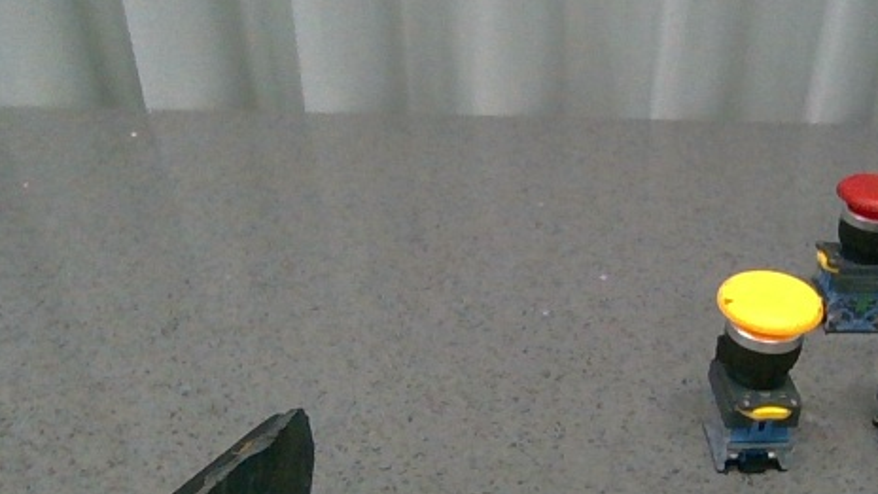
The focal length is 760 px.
In the left-right direction, how far is the yellow button at column 767, row 303 from the fingers? Reply in plain English.
Roughly 73 millimeters right.
How much farther forward along the gripper's axis is the red-capped button at column 873, row 195 than the fingertips? Reply in plain English.
248 millimeters in the pointing direction.
Left/right offset of the red-capped button at column 873, row 195 with respect to the end effector? Reply in plain English.
Around 148 millimeters right.
i need the depth for the yellow button at column 767, row 303
Reply in plain English.
273 millimeters or so.
